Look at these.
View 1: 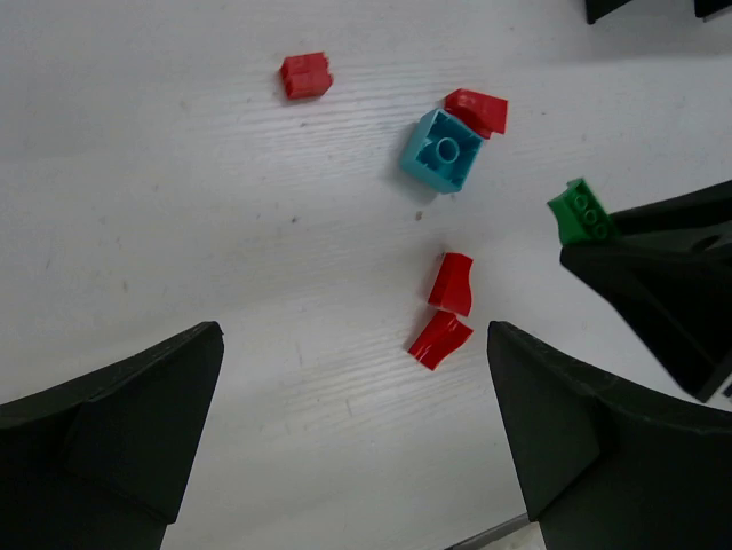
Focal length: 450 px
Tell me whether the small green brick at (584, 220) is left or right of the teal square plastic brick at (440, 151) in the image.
right
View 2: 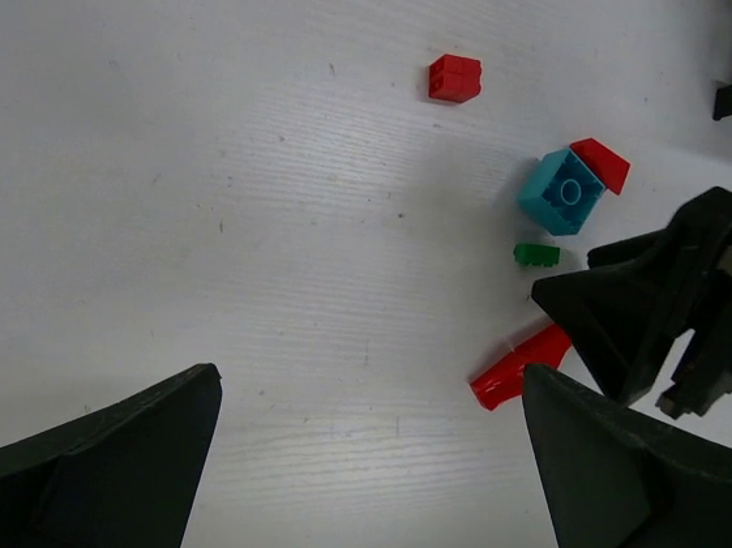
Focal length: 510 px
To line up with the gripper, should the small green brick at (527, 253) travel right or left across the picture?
left
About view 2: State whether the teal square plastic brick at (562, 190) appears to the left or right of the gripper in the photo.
right
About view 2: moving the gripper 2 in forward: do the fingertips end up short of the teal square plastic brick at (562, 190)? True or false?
true
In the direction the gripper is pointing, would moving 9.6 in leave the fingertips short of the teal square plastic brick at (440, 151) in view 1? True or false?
false
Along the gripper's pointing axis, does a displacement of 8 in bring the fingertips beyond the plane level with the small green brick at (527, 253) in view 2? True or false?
true
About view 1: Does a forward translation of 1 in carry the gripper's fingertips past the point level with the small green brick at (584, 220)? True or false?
false
